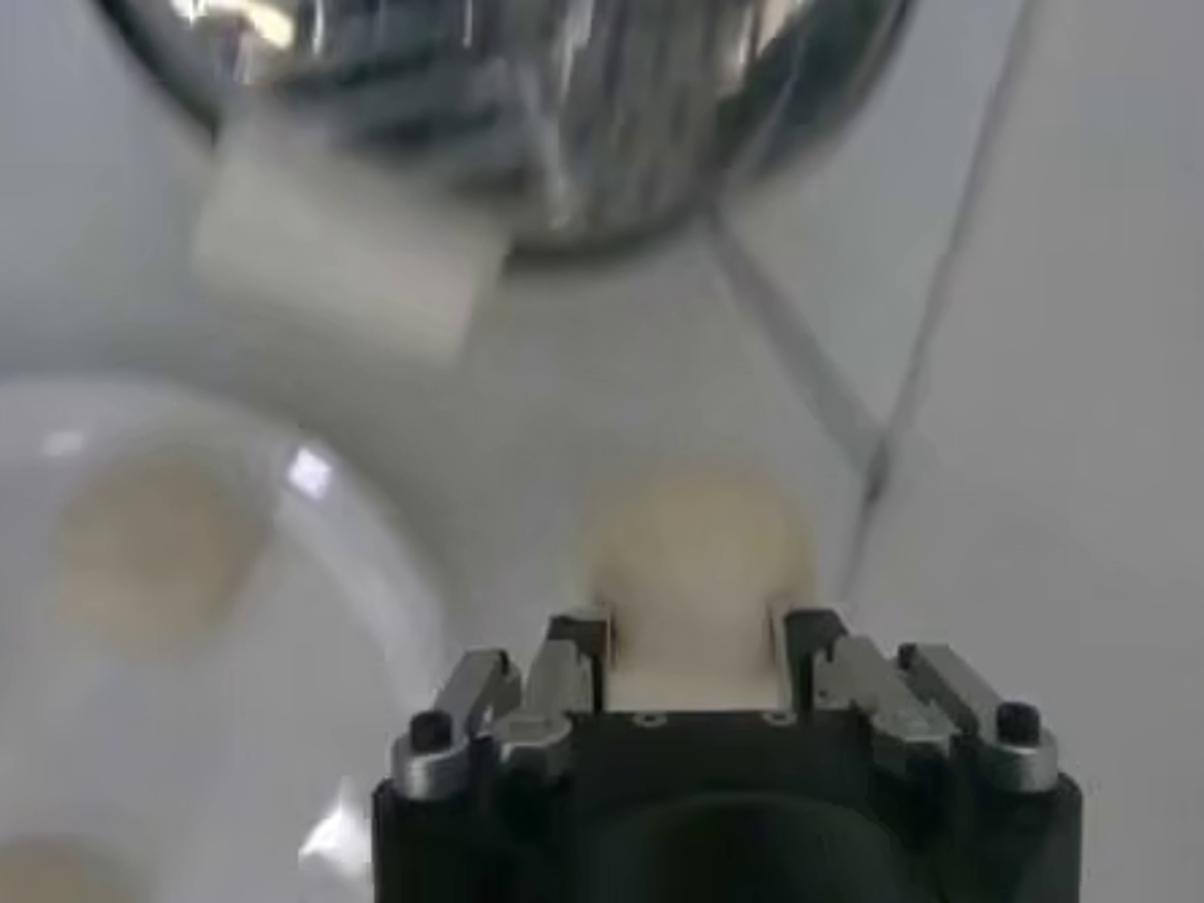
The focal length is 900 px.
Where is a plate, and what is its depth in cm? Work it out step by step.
Position in the image: (177, 757)
Edges: (112, 380), (112, 852)
Size in pixels = 852 - 380 = 472 px
True size: about 21.0 cm
Distance = focal length * true size / size in pixels = 900 * 21.0 / 472 = 40.0 cm
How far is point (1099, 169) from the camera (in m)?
0.66
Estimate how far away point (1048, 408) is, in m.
0.64
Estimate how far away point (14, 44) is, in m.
0.39
